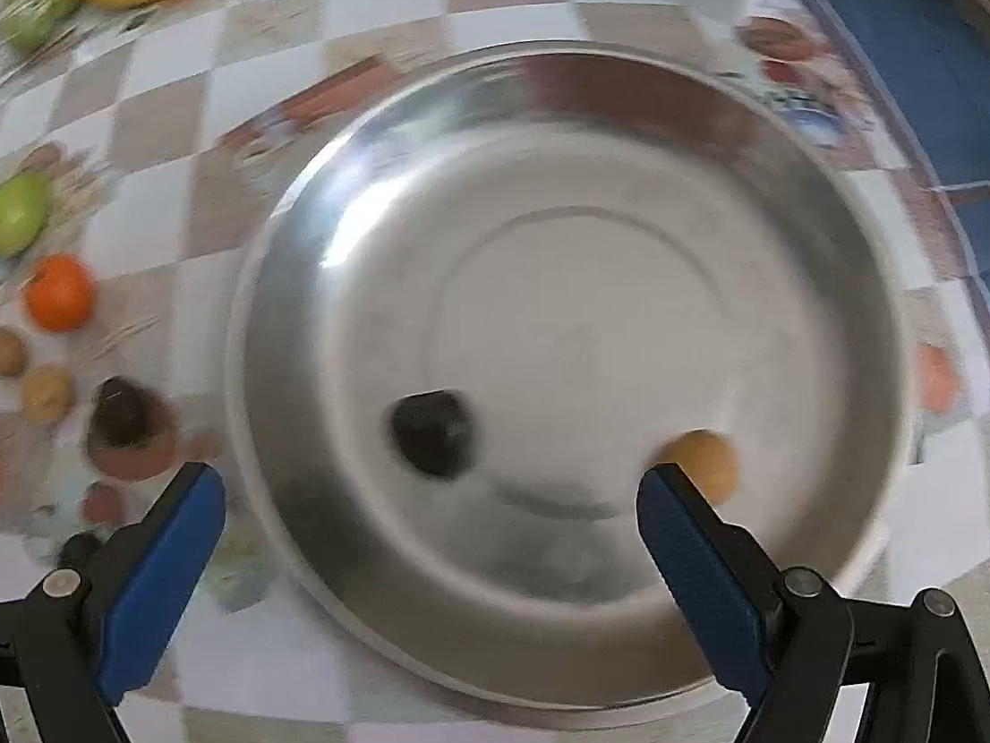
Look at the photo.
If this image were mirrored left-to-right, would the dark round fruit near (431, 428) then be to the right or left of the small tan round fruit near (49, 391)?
left
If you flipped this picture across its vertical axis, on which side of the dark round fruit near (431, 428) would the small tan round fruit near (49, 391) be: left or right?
right
